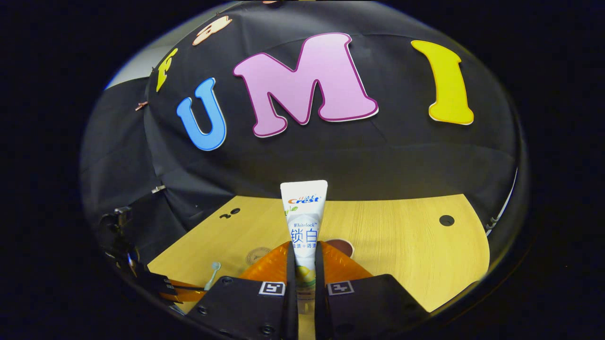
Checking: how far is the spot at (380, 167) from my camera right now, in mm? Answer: 418 mm.
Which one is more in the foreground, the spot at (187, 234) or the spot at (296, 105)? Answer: The spot at (296, 105).
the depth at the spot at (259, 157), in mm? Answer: 531 mm.
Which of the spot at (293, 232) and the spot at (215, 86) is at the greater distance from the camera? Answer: The spot at (215, 86).
